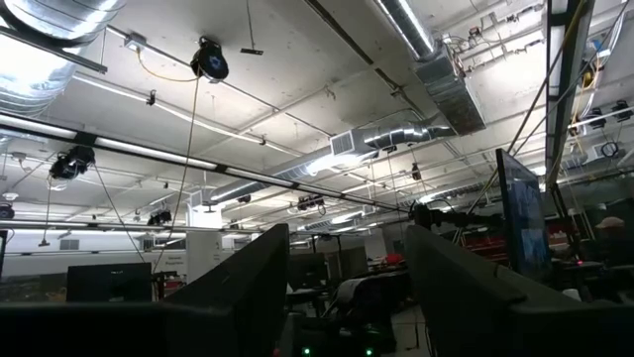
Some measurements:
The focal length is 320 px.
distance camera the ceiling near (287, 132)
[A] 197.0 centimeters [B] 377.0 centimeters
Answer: B
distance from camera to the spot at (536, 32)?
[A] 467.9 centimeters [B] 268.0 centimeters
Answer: B
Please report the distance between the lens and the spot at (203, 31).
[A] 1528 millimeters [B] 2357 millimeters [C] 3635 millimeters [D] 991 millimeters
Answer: B
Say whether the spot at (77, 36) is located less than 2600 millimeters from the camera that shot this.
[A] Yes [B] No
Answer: A
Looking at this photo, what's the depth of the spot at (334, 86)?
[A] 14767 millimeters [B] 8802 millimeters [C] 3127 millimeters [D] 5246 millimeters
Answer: C
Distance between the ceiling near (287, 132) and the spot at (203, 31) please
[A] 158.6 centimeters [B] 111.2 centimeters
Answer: A
